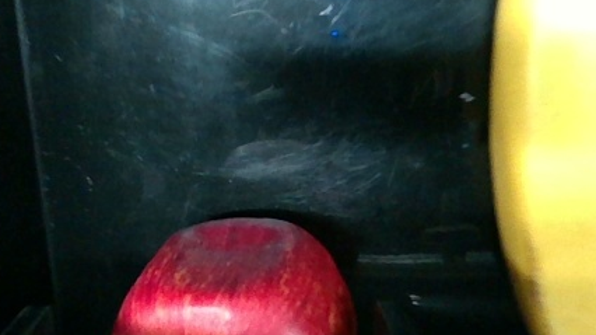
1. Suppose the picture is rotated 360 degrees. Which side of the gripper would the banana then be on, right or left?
right
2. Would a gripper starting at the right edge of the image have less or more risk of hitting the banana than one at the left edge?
more
